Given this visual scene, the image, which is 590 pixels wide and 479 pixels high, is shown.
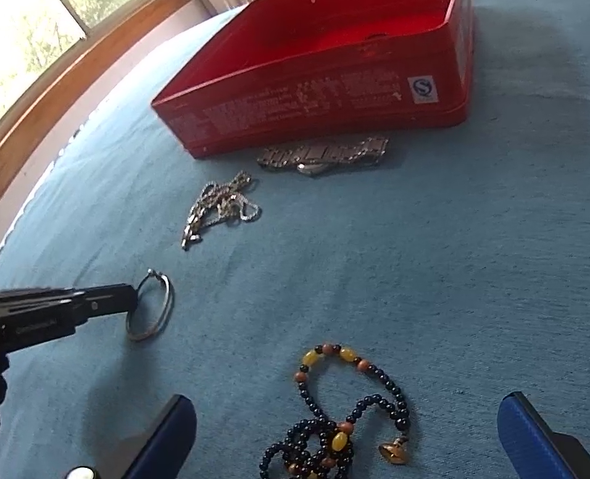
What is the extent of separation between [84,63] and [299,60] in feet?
5.36

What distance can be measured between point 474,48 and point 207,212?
0.26 meters

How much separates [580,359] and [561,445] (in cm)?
7.0

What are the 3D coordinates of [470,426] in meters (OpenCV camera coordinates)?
(0.066, 0.070, 0.120)

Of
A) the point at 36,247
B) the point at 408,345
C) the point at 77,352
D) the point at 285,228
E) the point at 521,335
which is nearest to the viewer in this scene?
the point at 521,335

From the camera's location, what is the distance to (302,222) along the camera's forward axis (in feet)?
0.74

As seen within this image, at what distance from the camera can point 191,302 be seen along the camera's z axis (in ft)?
0.75

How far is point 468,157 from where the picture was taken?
19.8 centimetres

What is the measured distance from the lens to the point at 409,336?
15.4 cm

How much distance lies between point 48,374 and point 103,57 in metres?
1.64

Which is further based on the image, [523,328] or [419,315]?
[419,315]

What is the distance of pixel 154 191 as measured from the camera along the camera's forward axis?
34.1cm

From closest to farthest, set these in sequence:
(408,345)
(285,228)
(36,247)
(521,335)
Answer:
(521,335) < (408,345) < (285,228) < (36,247)

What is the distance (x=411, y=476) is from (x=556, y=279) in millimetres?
104

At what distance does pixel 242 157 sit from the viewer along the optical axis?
0.30 meters

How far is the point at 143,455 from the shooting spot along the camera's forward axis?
75 millimetres

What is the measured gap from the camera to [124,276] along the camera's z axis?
28.5cm

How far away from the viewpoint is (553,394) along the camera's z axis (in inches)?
4.36

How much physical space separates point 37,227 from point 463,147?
0.59 m

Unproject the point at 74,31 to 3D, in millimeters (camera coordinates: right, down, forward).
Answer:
(-1048, -990, 1354)

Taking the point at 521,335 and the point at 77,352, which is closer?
the point at 521,335

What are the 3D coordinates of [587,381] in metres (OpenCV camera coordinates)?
(0.112, 0.052, 0.106)
